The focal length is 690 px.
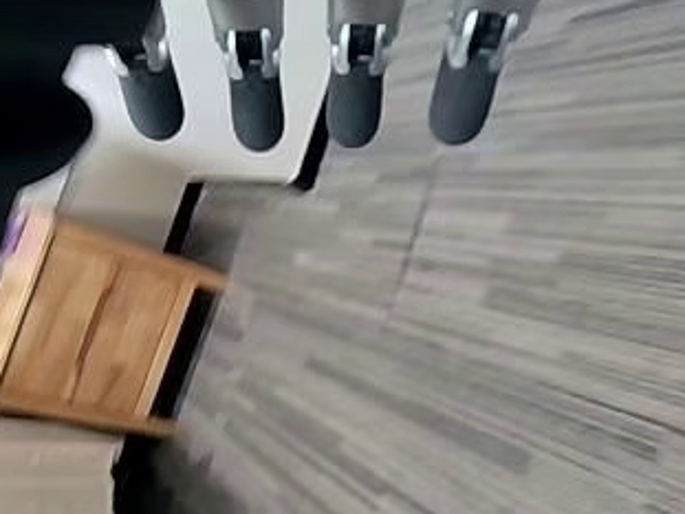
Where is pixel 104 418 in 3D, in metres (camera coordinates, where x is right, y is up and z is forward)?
(-0.457, -0.310, 1.299)

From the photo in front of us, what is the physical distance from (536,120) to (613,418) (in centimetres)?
39.7

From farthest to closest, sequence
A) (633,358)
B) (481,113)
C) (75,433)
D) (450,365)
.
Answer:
(75,433) → (450,365) → (633,358) → (481,113)

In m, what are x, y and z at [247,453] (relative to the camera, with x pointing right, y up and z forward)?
(-0.164, -0.337, 1.185)

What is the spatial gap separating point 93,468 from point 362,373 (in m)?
0.477

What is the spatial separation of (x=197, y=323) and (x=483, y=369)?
0.761 metres

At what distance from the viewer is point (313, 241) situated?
122.9 centimetres

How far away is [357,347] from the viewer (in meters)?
1.061

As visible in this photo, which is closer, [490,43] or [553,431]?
[490,43]

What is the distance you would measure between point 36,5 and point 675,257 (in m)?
0.778

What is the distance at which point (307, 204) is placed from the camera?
128.8cm

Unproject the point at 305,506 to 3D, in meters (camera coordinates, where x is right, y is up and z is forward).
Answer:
(-0.057, -0.372, 1.040)

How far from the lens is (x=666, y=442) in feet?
2.283

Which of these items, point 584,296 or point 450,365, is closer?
point 584,296

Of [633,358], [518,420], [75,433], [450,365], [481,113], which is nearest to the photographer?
[481,113]

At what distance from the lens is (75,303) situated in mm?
1244

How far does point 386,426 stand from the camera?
3.170 feet

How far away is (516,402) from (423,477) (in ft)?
0.527

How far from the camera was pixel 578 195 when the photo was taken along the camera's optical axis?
855 mm

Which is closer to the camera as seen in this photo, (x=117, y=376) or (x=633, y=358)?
(x=633, y=358)

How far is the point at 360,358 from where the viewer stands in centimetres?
104.7

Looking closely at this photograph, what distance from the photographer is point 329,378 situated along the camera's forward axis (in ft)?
3.555

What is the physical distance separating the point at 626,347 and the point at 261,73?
0.680 meters
